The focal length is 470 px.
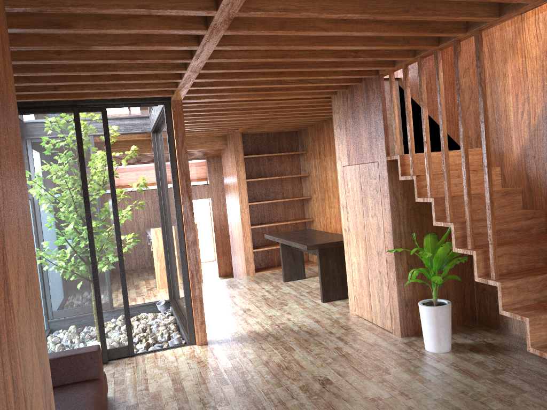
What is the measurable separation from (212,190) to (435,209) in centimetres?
691

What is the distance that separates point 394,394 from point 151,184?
748cm

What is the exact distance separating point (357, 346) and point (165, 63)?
2732mm

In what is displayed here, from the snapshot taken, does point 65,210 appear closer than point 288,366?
No

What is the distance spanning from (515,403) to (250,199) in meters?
5.65

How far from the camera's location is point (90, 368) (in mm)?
3102

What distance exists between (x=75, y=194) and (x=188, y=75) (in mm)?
1562

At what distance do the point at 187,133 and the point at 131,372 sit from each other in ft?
12.7

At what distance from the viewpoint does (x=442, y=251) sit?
3.62m

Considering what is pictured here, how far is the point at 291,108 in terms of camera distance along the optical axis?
553 centimetres

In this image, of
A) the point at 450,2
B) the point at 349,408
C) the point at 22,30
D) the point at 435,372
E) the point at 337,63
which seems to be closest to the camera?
the point at 22,30

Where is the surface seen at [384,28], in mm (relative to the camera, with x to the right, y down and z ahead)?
(618, -1073, 2827)

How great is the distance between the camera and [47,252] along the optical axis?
13.3 feet

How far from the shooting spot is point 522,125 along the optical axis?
12.1 feet

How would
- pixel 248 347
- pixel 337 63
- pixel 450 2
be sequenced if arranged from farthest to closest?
pixel 248 347, pixel 337 63, pixel 450 2

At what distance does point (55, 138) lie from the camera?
405cm

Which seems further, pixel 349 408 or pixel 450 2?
pixel 349 408

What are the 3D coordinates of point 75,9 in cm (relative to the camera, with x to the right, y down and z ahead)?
(-89, -86, 205)

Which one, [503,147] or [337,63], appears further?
[503,147]

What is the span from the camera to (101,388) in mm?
2950

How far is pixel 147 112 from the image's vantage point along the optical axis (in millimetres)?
6283

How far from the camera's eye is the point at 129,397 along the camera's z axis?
3465 millimetres

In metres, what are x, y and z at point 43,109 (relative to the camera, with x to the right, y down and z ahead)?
(-2.02, -0.83, 4.01)
